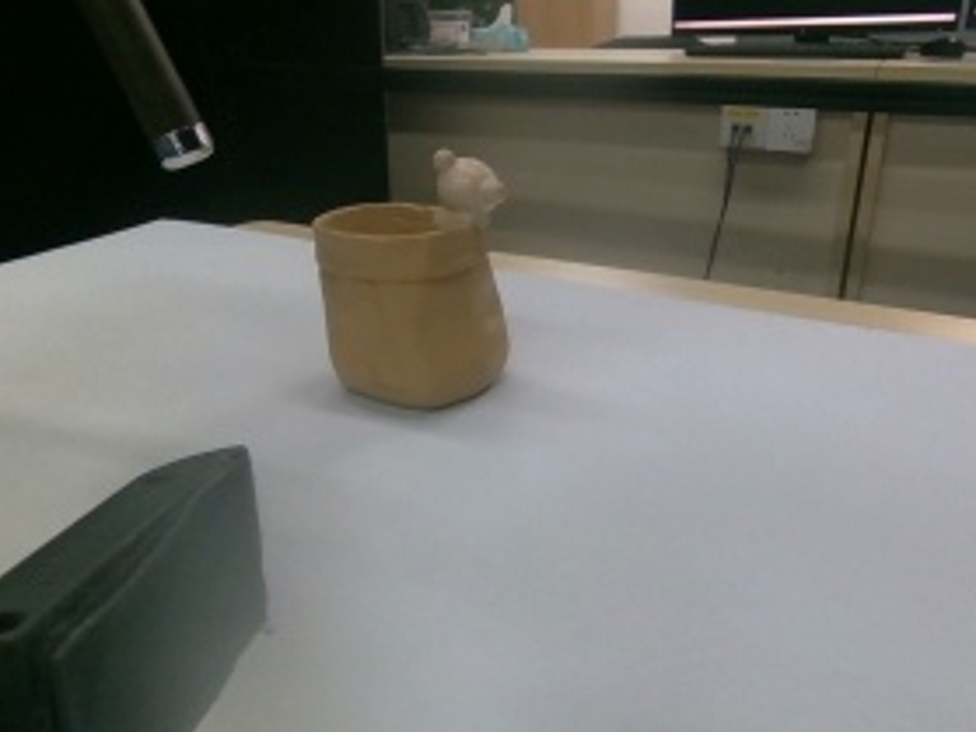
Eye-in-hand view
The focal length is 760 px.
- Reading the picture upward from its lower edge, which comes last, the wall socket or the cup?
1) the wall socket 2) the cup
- 1) the wall socket
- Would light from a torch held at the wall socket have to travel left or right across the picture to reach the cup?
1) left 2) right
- 1) left
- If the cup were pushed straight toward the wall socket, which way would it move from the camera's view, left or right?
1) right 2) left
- 1) right
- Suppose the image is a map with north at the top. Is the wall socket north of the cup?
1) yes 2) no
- 1) yes
